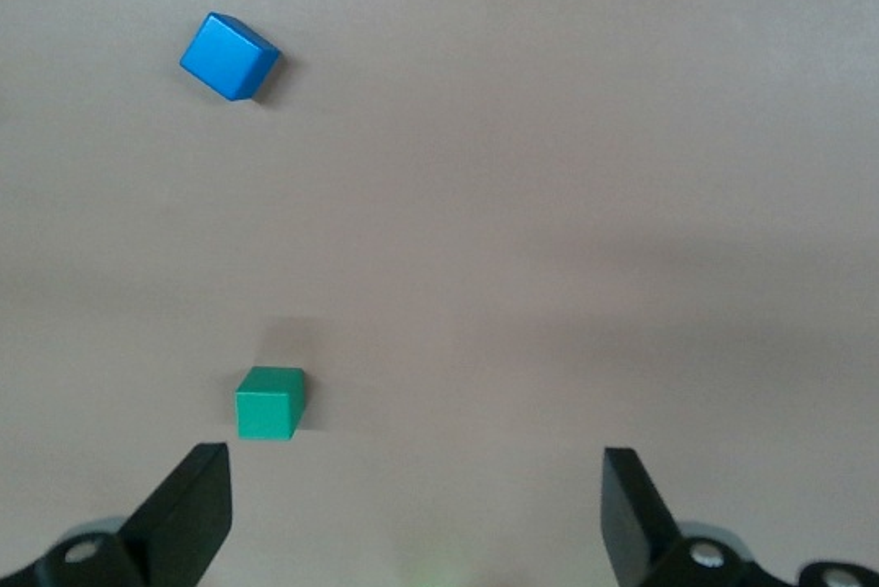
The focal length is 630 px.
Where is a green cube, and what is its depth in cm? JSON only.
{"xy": [270, 394], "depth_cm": 57.1}
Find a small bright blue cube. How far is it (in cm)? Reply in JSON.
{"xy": [229, 58], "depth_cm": 48.8}
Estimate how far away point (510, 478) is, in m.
0.646
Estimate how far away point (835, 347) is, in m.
0.609
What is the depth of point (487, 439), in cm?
63.4
